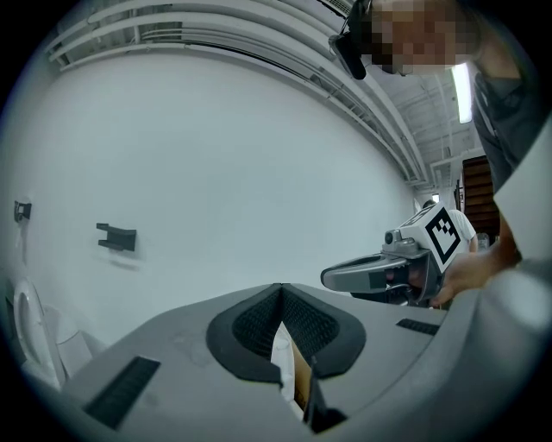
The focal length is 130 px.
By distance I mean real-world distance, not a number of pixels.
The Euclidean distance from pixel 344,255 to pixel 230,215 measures eighty-three centimetres.
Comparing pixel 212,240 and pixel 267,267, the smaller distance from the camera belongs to pixel 212,240.
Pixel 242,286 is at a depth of fifty-eight centimetres.
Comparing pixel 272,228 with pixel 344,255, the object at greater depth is pixel 344,255.
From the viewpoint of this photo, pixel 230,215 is fifty-nine centimetres away.
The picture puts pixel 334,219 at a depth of eighty-eight centimetres.
